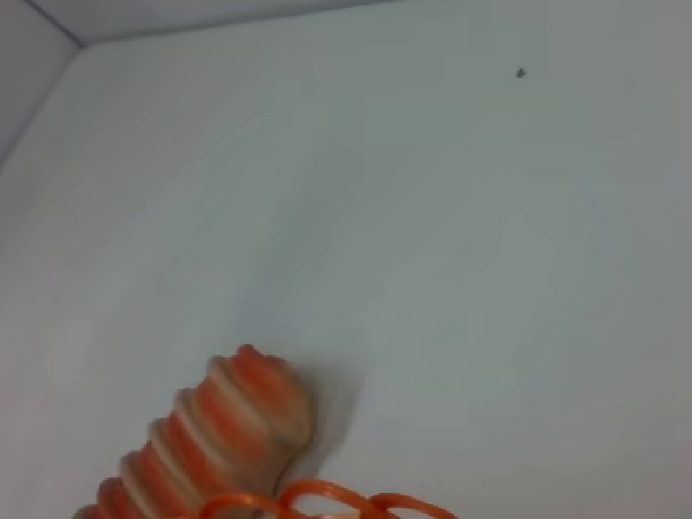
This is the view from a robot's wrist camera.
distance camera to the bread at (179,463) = 399 mm
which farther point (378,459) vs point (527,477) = point (378,459)
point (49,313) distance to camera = 643 mm
